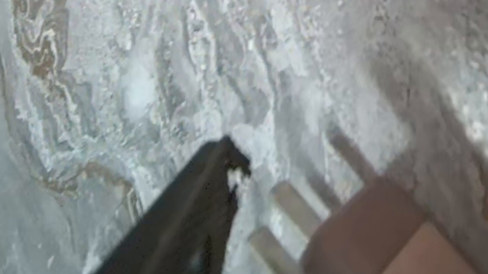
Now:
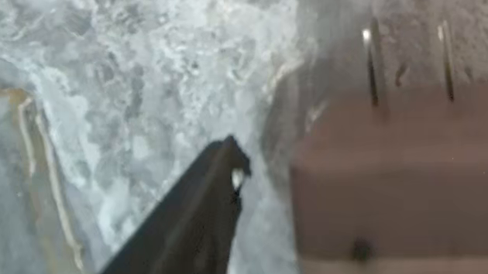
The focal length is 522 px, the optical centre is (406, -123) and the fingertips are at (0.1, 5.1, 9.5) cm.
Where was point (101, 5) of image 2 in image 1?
[164, 121]
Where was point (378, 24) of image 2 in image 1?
[327, 144]
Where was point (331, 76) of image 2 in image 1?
[299, 185]
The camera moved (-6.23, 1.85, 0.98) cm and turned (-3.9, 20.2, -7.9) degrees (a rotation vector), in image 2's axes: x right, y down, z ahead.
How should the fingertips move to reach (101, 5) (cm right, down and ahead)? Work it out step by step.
In image 1: (164, 121)
Lens distortion: small
With the camera's turn undone = (164, 121) rotated by (3.9, -20.2, 7.9) degrees = (-145, 84)
Parallax in x = -145 - 101 = -246 px
Pixels from centre = -145 - 406 = -551 px
Depth = (focal length * move right - pixels from centre * move ahead) / parallax = (522 * (-6.23) - (-551) * 0.98) / (-246) = (-3252.06 - (-539.98)) / (-246) = -2712.08 / (-246) = 11.0 cm
Right of the camera ≈ -6.4 cm
Down from the camera ≈ 2.5 cm
From the fingertips = (right, down, depth) - fingertips = (-6.4, 2.5, 11.0) - (0.1, 5.1, 9.5) = (-6.5, -2.6, 1.5) cm
Would closing now pinch that exact spot? no
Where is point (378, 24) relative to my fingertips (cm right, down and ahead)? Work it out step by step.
In image 1: (327, 144)
Lens distortion: small
With the camera's turn undone = (327, 144) rotated by (3.9, -20.2, 7.9) degrees = (86, 106)
Parallax in x = 86 - 378 = -292 px
Pixels from centre = 86 - 406 = -320 px
Depth = (focal length * move right - pixels from centre * move ahead) / parallax = (522 * (-6.23) - (-320) * 0.98) / (-292) = (-3252.06 - (-313.6)) / (-292) = -2938.46 / (-292) = 10.1 cm
Right of the camera ≈ -0.5 cm
Down from the camera ≈ 2.6 cm
From the fingertips = (right, down, depth) - fingertips = (-0.5, 2.6, 10.1) - (0.1, 5.1, 9.5) = (-0.6, -2.5, 0.6) cm
Would closing now pinch that exact spot? no
